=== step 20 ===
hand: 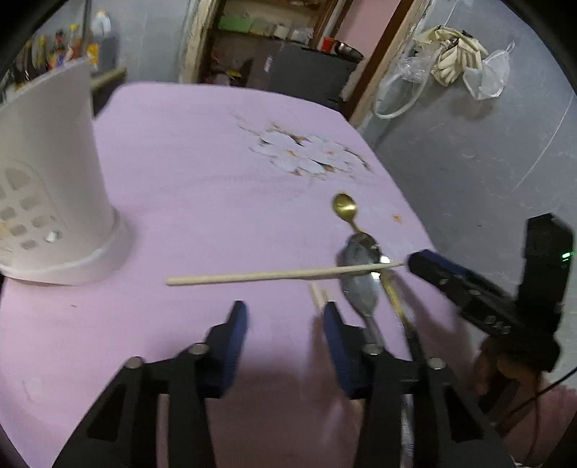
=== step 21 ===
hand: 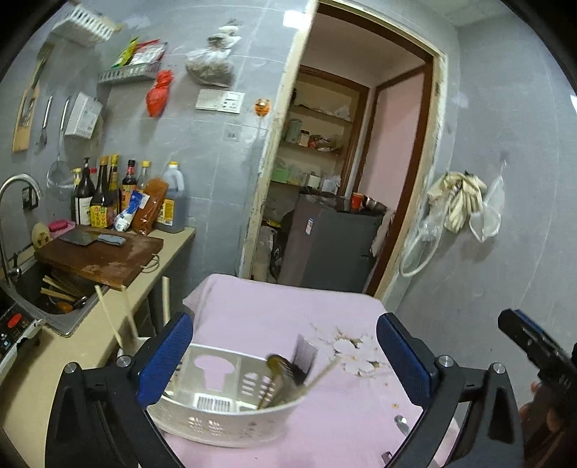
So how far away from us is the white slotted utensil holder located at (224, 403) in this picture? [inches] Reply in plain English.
Somewhere near 9.3in.
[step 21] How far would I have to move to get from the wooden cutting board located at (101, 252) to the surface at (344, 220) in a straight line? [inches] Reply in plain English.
My estimate is 46.9in.
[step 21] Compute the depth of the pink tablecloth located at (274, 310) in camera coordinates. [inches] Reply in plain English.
It's about 19.0in away.
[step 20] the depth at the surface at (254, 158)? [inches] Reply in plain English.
The depth is 9.1in.
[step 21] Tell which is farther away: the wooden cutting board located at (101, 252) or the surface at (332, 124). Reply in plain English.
The surface at (332, 124) is deeper.
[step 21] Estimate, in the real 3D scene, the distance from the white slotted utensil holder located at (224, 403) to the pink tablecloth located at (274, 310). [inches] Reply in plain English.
Estimated: 10.4in.
